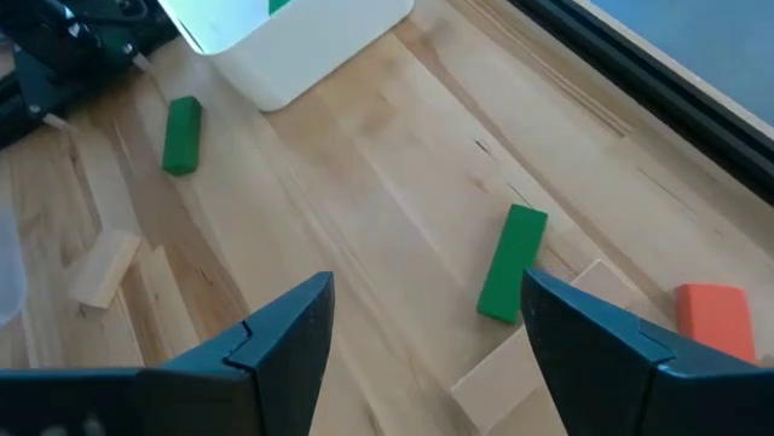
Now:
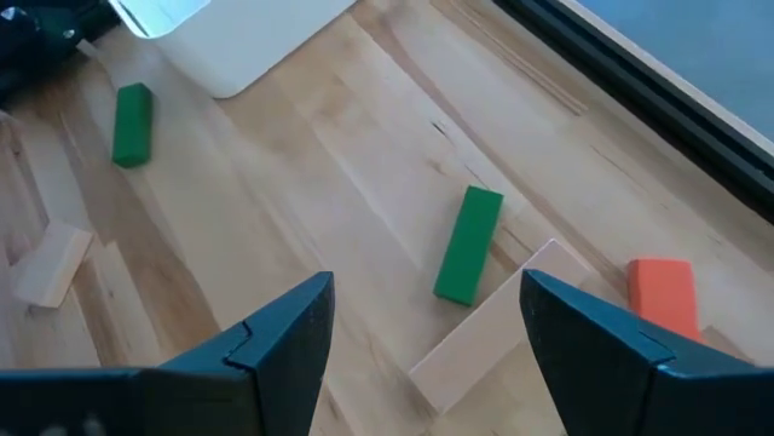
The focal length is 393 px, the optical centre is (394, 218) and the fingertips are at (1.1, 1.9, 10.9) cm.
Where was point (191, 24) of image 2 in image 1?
[247, 43]
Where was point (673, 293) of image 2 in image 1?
[726, 321]
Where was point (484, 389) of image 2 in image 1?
[528, 410]
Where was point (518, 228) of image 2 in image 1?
[562, 248]
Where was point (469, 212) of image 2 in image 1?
[513, 230]
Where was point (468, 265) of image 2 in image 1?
[510, 283]
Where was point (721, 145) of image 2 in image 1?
[768, 163]
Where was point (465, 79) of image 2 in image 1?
[507, 98]
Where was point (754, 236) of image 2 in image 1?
out of view
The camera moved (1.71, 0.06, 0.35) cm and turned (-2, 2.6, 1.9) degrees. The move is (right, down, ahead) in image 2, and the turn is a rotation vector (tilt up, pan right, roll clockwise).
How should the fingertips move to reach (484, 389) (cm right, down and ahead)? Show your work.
In image 1: (528, 410)
Lens distortion: small
Corrected for the turn = (528, 410) rotated by (2, -2.6, -1.9) degrees = (512, 387)
Parallax in x = 512 − 484 = 28 px
Pixels from centre = 512 − 394 = 118 px
Depth = (focal length × move right − pixels from centre × move ahead) ÷ parallax = (393 × 1.71 − 118 × 0.35) ÷ 28 = (672.03 − 41.3) ÷ 28 = 630.73 ÷ 28 = 22.5 cm
Right of the camera = (x − centre x) × depth ÷ focal length = (484 − 394) × 22.5 ÷ 393 = 5.2 cm
Down from the camera = (y − centre y) × depth ÷ focal length = (389 − 218) × 22.5 ÷ 393 = 9.8 cm
Offset = (right, down, depth) − fingertips = (5.2, 9.8, 22.5) − (1.1, 1.9, 10.9) = (4.1, 7.9, 11.6) cm
Would closing now pinch that exact spot? no
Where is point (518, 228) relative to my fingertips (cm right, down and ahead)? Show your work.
In image 1: (562, 248)
Lens distortion: small
Corrected for the turn = (562, 248) rotated by (2, -2.6, -1.9) degrees = (542, 229)
Parallax in x = 542 − 518 = 24 px
Pixels from centre = 542 − 394 = 148 px
Depth = (focal length × move right − pixels from centre × move ahead) ÷ parallax = (393 × 1.71 − 148 × 0.35) ÷ 24 = (672.03 − 51.8) ÷ 24 = 620.23 ÷ 24 = 25.8 cm
Right of the camera = (x − centre x) × depth ÷ focal length = (518 − 394) × 25.8 ÷ 393 = 8.1 cm
Down from the camera = (y − centre y) × depth ÷ focal length = (228 − 218) × 25.8 ÷ 393 = 0.7 cm
Offset = (right, down, depth) − fingertips = (8.1, 0.7, 25.8) − (1.1, 1.9, 10.9) = (7.0, -1.2, 14.9) cm
Would closing now pinch that exact spot? no
